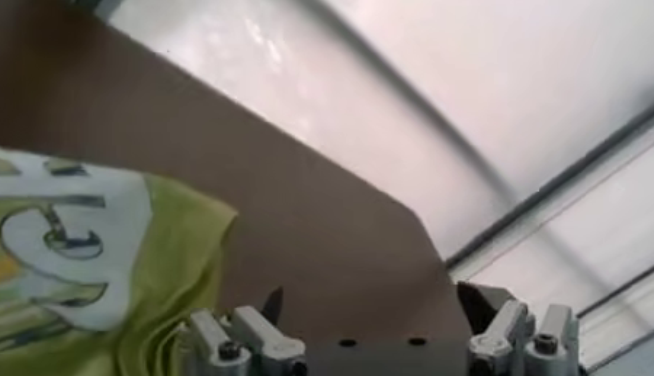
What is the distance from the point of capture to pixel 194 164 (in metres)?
0.500

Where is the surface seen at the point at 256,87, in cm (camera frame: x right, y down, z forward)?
(-12.2, -17.5, 84.1)

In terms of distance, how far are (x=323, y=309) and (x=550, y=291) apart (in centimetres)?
120.0

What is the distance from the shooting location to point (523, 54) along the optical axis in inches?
35.75

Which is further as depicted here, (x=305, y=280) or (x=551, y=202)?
(x=551, y=202)

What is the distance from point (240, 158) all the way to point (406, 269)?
0.321m

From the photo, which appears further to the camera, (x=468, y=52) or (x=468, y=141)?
(x=468, y=141)

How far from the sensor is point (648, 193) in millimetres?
1238

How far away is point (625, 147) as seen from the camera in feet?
3.685

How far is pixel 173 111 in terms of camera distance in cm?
53.6

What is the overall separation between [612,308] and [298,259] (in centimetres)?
151.9

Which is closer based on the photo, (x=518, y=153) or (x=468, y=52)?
(x=468, y=52)

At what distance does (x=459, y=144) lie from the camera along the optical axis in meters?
1.032

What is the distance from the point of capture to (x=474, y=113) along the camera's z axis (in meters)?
0.984

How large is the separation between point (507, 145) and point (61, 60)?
897mm

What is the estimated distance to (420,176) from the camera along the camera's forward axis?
1073 millimetres

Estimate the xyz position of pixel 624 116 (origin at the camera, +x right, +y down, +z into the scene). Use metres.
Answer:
(0.697, -0.167, 1.073)
